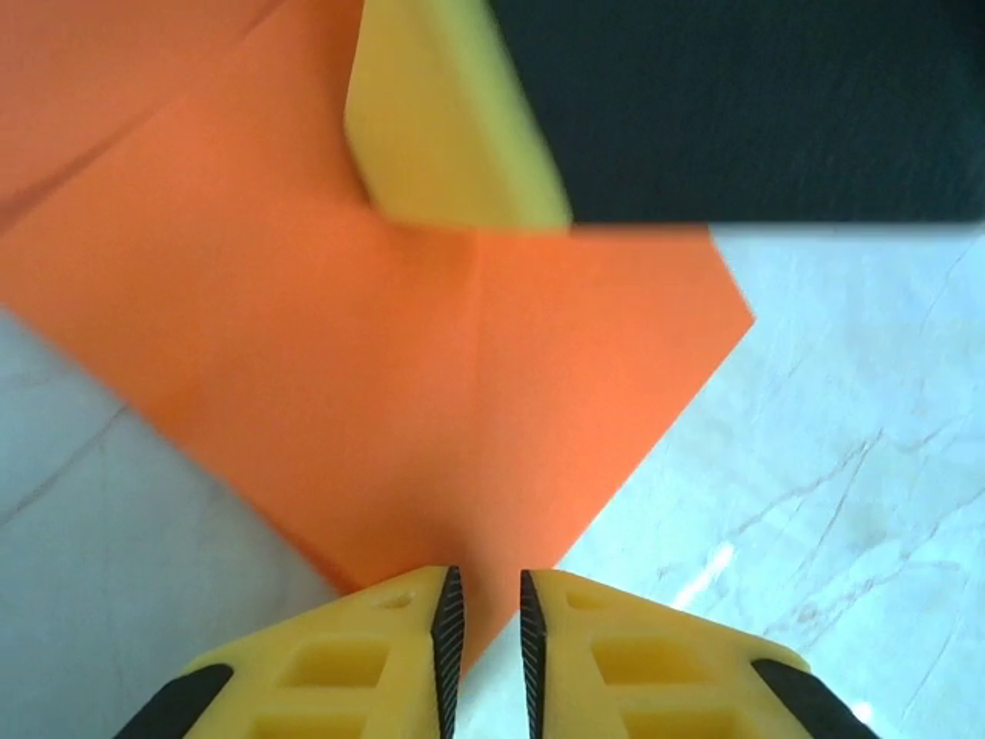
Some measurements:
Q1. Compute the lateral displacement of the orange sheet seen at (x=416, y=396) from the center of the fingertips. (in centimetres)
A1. 1.1 centimetres to the left

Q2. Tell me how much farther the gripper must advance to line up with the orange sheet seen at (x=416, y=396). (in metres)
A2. approximately 0.013 metres

